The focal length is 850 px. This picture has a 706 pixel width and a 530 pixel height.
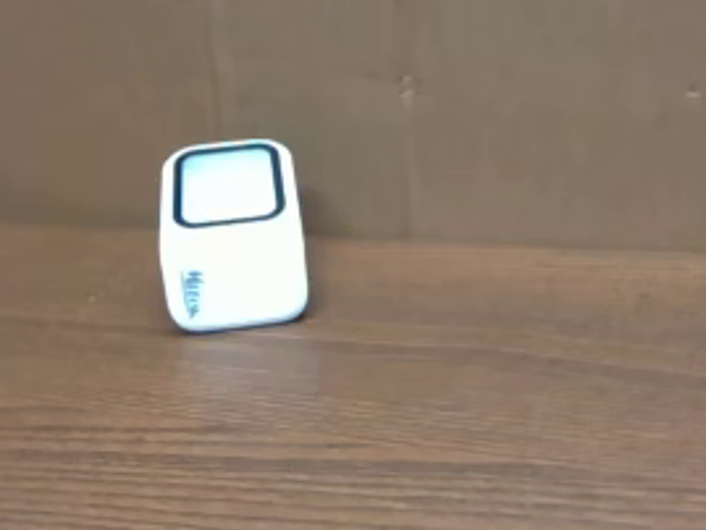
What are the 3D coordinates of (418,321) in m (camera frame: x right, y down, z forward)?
(0.042, 0.036, 0.538)

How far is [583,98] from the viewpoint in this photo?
0.580 m

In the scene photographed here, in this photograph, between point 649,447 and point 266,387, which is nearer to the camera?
point 649,447

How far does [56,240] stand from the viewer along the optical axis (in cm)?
71.4

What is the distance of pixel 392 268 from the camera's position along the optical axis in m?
0.611

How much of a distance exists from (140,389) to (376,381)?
0.446 ft

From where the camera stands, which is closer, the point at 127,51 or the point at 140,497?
the point at 140,497

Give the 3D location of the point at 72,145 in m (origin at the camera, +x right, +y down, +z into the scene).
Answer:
(-0.239, -0.102, 0.725)

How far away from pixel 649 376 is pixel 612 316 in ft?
0.232

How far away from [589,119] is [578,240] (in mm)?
90

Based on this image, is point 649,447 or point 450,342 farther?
point 450,342

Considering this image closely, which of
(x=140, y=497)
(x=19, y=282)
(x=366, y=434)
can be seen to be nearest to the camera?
(x=140, y=497)

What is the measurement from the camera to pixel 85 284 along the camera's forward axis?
0.625 metres

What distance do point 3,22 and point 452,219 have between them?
1.308 feet

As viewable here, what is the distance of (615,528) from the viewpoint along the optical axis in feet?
1.181

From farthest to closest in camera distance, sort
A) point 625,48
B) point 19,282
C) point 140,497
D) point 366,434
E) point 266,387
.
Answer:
point 19,282 → point 625,48 → point 266,387 → point 366,434 → point 140,497

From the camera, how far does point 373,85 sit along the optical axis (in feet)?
2.034

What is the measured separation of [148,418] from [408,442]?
5.61 inches

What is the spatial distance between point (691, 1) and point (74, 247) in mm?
491

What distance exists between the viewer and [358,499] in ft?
1.277

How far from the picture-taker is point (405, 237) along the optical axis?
0.665 m

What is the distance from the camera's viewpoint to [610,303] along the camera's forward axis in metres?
0.542

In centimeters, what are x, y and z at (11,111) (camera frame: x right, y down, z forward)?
(-29.3, -13.2, 73.0)
